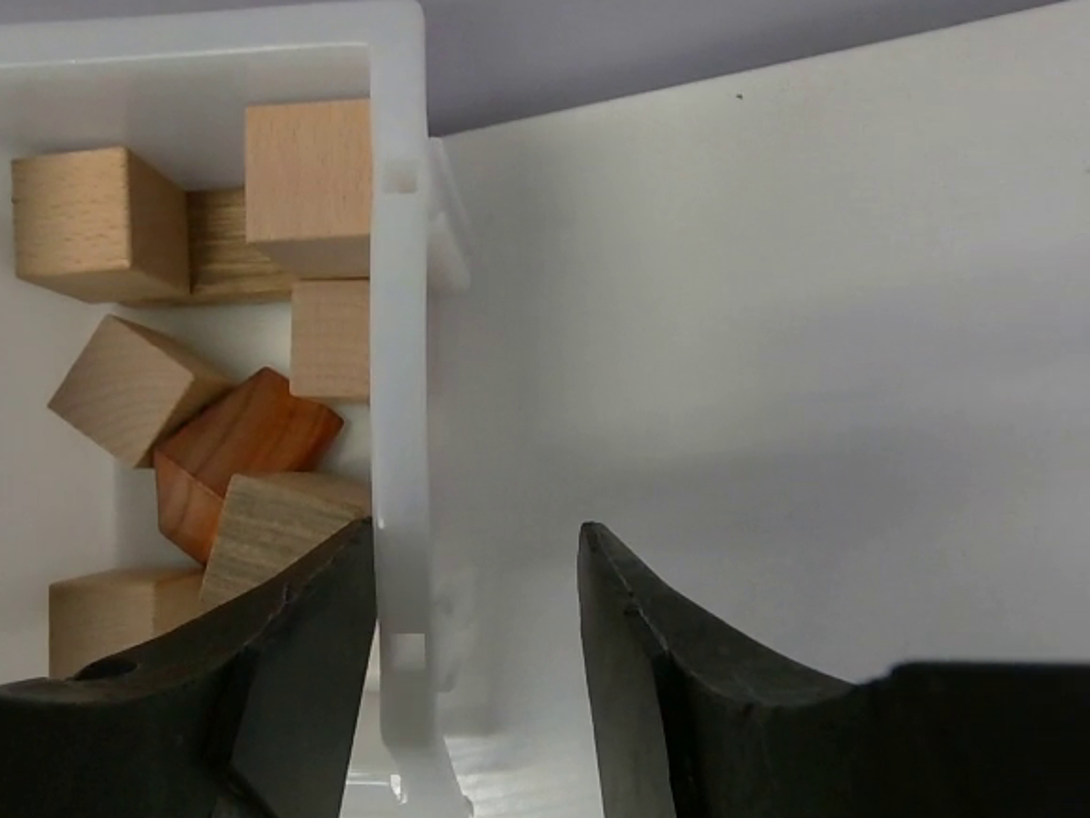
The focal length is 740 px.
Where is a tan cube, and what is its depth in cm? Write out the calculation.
Position in the image: (98, 215)
Endpoints: (16, 228), (186, 222)
Span in the image = √((186 − 16)² + (228 − 222)²) = 170 px
Actual span ≈ 4.0 cm
Distance = focal length × actual span ÷ span in the image = 740 × 4.0 ÷ 170 = 17.4 cm
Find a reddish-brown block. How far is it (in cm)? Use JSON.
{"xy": [260, 431], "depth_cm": 20.0}
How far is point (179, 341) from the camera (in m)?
0.216
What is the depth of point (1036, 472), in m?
0.200
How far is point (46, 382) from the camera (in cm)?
19.0
